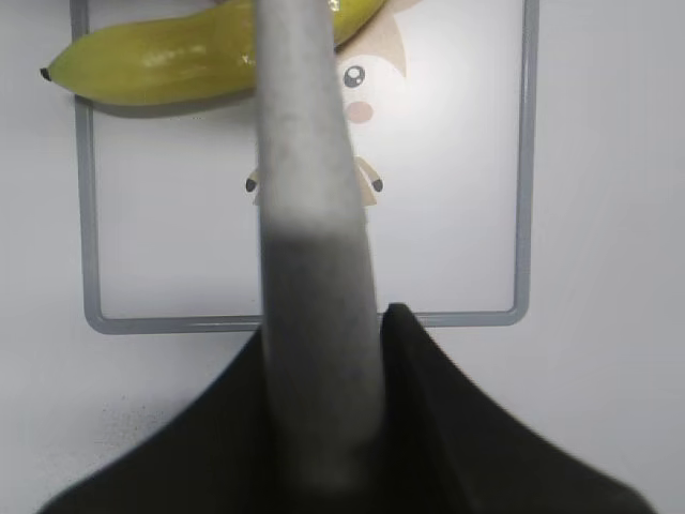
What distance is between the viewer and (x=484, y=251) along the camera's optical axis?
0.265 m

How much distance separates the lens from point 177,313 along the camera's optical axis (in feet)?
0.869

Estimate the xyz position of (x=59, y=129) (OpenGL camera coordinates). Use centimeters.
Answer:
(-13.9, 5.3, -25.8)

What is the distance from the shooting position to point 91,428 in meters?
0.273

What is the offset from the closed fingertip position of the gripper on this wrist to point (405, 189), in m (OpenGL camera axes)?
(0.031, 0.050, -0.140)

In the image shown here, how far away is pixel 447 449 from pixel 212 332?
0.220 meters

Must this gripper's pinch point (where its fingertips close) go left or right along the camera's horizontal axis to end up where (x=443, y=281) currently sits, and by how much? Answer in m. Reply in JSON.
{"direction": "right", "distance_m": 0.051}

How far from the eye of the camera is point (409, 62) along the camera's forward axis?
255mm

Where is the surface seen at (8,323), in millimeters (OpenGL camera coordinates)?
(-170, -44, -267)

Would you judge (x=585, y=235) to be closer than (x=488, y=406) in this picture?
No

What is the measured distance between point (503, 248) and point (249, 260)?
0.419 feet

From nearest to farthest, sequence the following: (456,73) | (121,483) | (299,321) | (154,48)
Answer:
1. (121,483)
2. (299,321)
3. (154,48)
4. (456,73)

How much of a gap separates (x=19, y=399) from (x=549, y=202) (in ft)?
0.944

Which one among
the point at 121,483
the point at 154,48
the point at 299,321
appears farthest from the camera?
the point at 154,48

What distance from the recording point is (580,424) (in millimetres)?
279

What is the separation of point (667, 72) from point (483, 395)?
24.7cm

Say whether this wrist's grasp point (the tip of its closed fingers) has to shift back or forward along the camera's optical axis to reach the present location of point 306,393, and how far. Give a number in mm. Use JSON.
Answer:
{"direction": "back", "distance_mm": 36}

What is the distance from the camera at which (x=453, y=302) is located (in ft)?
0.878

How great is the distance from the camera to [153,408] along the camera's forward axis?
0.897 feet

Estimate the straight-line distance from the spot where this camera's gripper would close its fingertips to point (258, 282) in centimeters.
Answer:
14.9

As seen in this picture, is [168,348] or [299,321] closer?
[299,321]

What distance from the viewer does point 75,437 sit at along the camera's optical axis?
10.77 inches

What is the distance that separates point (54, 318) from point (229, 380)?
0.728 feet

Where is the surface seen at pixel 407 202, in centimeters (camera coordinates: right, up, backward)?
(3.1, 1.7, -26.2)

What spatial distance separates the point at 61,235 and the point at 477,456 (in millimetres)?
254

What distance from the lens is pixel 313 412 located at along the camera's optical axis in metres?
0.084
